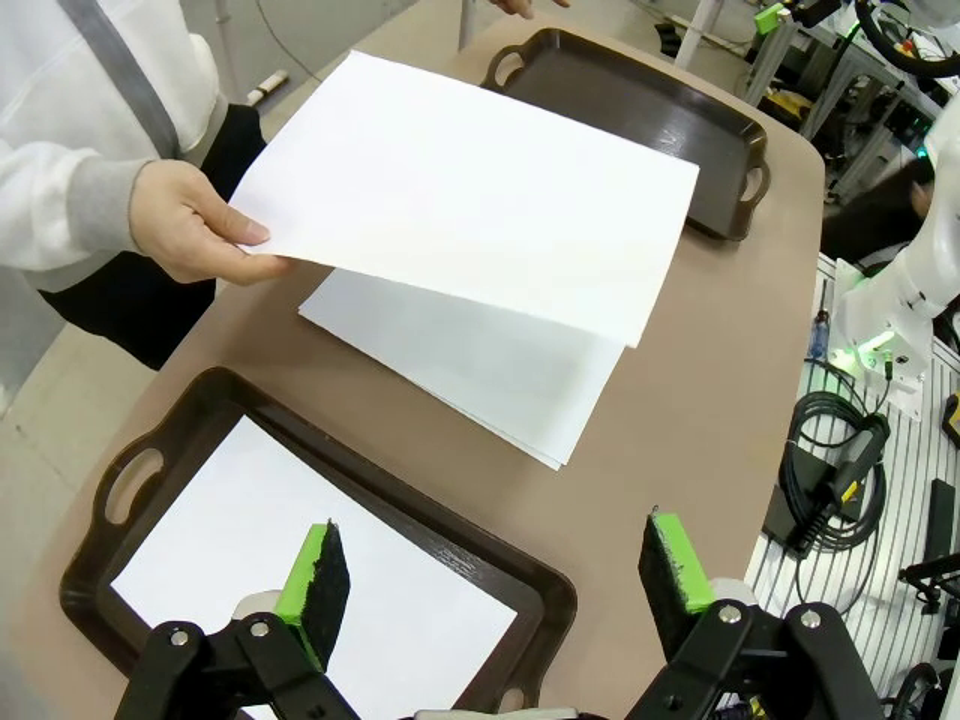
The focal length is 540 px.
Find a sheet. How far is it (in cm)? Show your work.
Position in the image: (521, 374)
Opposite edges: (310, 295), (595, 405)
Size in pixels = √((595 - 310)² + (405 - 295)²) = 305 px
True size ≈ 30.2 cm
Depth = focal length × true size / size in pixels = 540 × 30.2 / 305 = 53.5 cm
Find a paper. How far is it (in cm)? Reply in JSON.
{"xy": [408, 176], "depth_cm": 38.0}
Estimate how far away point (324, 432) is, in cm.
44.4
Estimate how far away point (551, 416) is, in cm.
50.2
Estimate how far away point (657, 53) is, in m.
2.311
